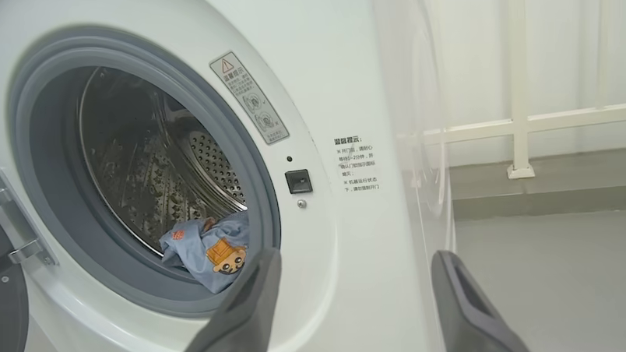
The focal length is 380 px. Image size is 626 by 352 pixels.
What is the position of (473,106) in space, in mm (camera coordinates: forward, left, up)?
(990, -429, 184)

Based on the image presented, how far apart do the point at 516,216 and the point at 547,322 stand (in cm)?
37.0

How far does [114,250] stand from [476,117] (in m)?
0.888

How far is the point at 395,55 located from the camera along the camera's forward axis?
0.287m

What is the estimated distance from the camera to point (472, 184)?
104.4cm

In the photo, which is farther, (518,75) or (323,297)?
(518,75)

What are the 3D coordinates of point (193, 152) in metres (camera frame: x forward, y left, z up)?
(0.729, 0.219, 0.042)

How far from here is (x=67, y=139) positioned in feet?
1.654

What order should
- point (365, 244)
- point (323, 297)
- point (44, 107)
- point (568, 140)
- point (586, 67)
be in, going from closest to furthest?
point (365, 244) → point (323, 297) → point (44, 107) → point (586, 67) → point (568, 140)

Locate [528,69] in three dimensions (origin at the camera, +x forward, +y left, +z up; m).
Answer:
(0.918, -0.539, 0.266)

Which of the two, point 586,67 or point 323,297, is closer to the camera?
point 323,297

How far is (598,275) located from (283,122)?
0.767m

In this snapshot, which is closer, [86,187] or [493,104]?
[86,187]

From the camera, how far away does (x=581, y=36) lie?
850 millimetres

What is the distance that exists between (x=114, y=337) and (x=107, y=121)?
31.6cm

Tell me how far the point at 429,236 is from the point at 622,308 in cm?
54.5

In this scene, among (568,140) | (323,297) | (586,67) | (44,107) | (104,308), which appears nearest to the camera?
(323,297)

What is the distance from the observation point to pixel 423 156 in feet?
1.247

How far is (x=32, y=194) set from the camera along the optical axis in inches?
19.00

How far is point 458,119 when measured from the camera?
1.017 metres

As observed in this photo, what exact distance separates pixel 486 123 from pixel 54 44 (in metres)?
0.938

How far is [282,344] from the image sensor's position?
438 mm

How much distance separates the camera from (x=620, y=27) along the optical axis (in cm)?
81.5
